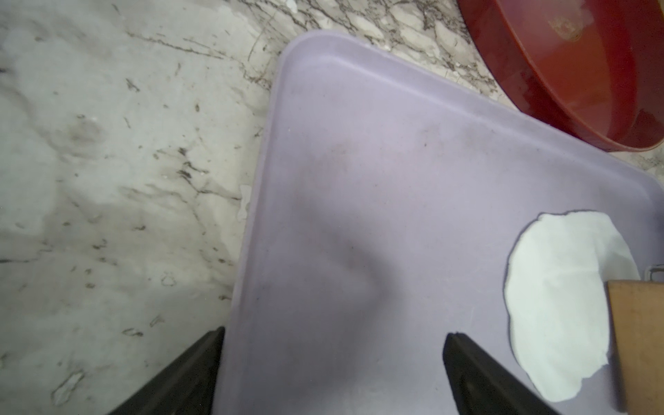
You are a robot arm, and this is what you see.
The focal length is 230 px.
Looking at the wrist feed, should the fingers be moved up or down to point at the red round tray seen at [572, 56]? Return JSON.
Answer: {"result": "up"}
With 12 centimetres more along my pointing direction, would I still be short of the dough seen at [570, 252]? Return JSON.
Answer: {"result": false}
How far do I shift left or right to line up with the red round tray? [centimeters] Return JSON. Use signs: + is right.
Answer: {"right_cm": 23.4}
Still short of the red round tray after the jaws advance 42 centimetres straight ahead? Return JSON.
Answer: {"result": false}
